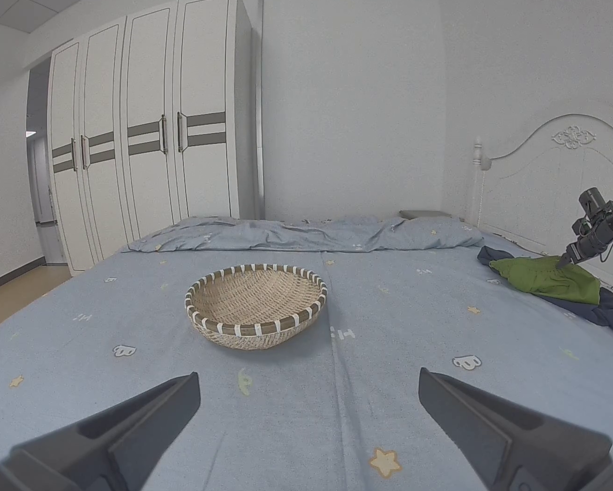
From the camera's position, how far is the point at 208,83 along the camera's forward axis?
1.213 meters

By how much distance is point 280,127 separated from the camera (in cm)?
177.8

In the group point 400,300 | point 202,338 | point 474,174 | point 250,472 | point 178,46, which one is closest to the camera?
point 250,472

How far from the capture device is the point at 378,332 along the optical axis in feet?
1.423

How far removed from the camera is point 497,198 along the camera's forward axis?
118.2 cm

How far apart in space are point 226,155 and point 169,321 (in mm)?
1131

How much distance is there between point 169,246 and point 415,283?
3.134 feet

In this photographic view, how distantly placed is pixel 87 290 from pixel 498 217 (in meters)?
1.926

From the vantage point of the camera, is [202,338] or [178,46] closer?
[202,338]

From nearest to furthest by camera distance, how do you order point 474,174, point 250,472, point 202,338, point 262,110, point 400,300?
point 250,472
point 202,338
point 400,300
point 474,174
point 262,110

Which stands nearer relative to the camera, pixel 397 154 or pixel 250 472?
pixel 250 472

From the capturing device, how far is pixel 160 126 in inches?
49.49

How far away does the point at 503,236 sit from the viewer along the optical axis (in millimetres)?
1151

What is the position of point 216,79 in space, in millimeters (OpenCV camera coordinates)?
(-526, -969, 1209)

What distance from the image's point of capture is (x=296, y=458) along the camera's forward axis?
0.209 metres

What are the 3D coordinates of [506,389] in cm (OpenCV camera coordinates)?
(30.4, 21.4, 26.2)

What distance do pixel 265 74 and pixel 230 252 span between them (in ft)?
5.027

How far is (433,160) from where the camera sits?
186.9 cm

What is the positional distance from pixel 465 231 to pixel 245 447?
46.21 inches

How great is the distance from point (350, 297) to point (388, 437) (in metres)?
0.357

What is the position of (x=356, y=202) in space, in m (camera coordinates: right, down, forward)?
(0.406, -0.358, 1.951)

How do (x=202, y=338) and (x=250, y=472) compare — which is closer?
(x=250, y=472)

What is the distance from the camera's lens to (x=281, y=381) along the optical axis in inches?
12.71
